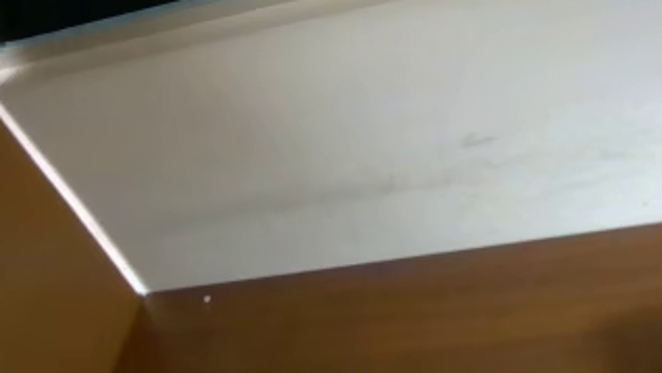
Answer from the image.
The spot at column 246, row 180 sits 847mm from the camera.
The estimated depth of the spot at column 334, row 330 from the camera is 846mm.
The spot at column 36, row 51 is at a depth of 787mm.
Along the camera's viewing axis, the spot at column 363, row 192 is 836mm out.
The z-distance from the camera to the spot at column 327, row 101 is 757mm.
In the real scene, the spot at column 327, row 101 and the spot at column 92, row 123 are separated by 283mm, point to point.
